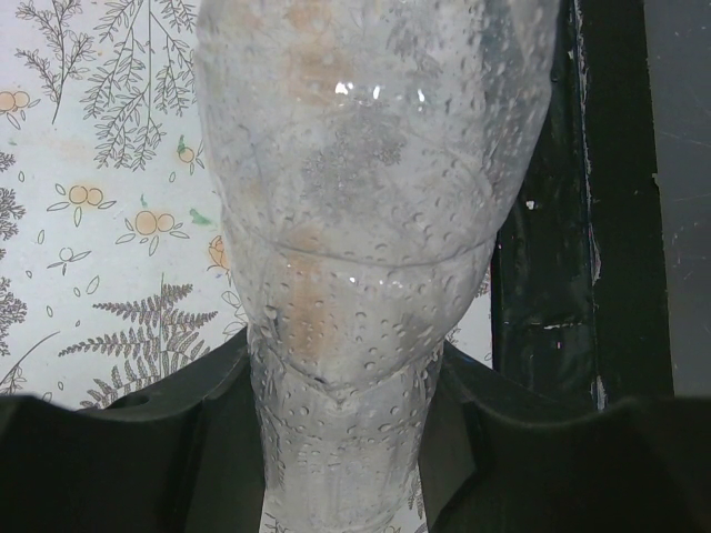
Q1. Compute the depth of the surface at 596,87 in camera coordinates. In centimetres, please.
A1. I'd estimate 29.1 cm.

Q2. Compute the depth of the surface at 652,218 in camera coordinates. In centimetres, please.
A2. Around 28.8 cm.

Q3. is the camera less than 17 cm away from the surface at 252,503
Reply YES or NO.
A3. YES

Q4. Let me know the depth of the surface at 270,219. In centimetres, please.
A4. It's roughly 6.4 cm from the lens.

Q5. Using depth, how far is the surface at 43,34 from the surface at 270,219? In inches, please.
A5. My estimate is 10.0 in.

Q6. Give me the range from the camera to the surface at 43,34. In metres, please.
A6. It's 0.230 m away.

